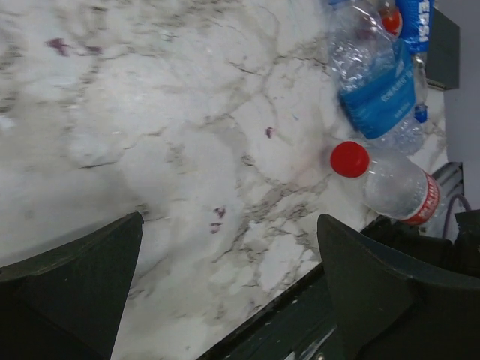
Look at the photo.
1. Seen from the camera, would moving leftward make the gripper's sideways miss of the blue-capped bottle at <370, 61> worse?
yes
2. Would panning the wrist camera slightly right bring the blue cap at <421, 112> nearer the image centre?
yes
